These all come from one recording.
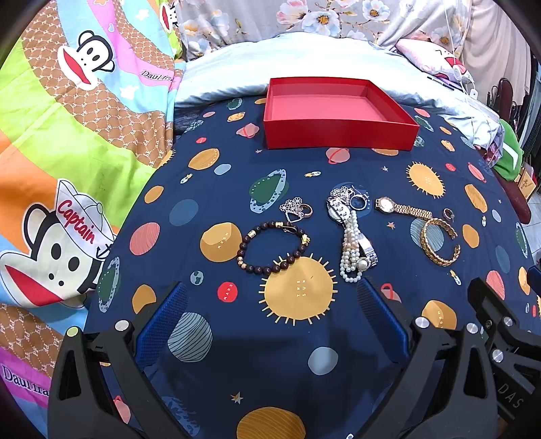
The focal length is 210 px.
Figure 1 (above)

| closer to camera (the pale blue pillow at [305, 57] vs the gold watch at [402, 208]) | the gold watch |
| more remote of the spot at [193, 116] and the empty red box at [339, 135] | the spot at [193, 116] |
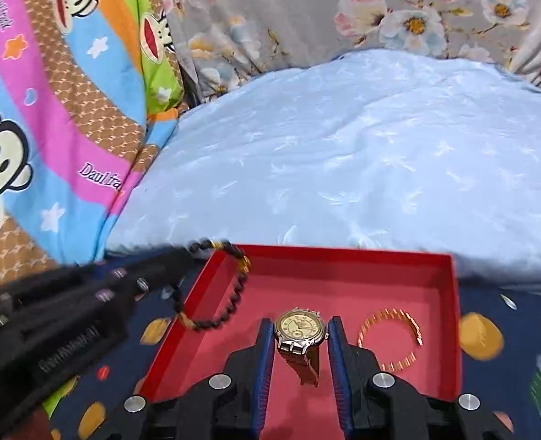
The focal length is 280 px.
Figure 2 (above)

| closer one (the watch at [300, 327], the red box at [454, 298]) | the watch |
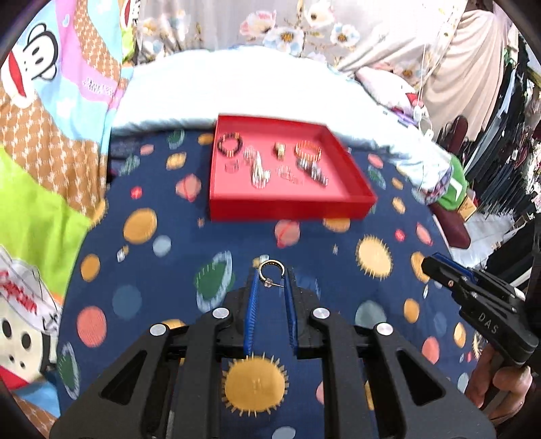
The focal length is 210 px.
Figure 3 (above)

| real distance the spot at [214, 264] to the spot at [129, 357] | 19.1cm |
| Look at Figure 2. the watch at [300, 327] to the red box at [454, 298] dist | 14.5cm |
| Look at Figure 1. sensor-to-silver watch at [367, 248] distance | 18.4cm |
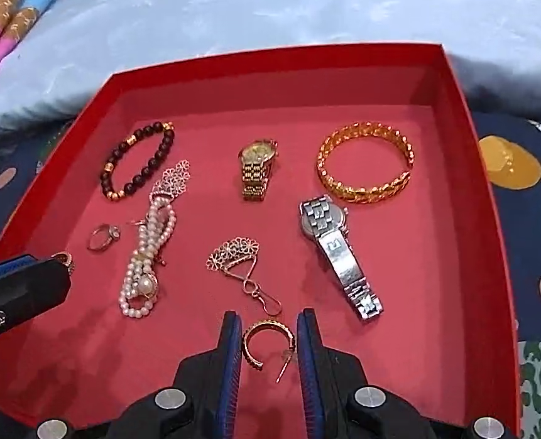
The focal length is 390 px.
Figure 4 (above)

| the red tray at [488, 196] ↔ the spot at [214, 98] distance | 20.5cm |
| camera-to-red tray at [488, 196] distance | 13.5cm |
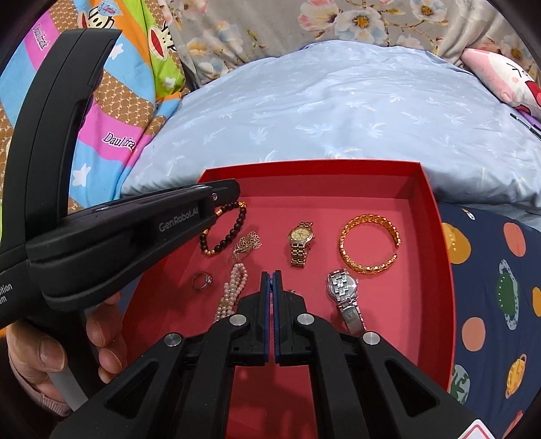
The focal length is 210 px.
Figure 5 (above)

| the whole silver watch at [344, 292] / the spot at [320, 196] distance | 11.2cm |
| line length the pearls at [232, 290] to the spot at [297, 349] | 11.2cm |
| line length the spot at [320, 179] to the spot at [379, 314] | 14.1cm |
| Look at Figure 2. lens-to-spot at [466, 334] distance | 19.4cm |
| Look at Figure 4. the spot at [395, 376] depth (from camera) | 14.8cm |
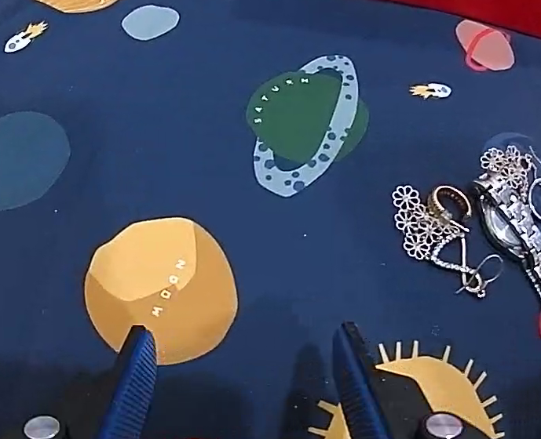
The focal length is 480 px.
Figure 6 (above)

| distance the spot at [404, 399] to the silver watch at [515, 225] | 11.0cm |
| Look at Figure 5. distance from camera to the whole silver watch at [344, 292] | 15.0cm |
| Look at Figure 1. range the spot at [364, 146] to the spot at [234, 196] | 21.0cm |
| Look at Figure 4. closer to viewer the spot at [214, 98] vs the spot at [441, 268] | the spot at [441, 268] |
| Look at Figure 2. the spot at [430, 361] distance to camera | 18.8cm |
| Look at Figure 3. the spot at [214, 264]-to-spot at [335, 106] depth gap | 35.2cm |
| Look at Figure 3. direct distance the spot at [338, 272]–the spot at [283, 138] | 31.7cm |
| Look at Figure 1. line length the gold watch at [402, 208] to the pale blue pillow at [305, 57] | 69.0cm |
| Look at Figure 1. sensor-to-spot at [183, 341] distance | 15.2cm |
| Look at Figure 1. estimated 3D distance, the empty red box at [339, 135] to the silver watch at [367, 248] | 17.3cm |
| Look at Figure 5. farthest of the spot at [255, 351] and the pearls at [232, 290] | the pearls at [232, 290] |
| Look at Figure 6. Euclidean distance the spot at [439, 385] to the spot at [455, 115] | 11.4cm |
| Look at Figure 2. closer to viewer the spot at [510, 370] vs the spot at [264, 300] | the spot at [510, 370] |
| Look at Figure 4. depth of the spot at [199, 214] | 22.6cm |
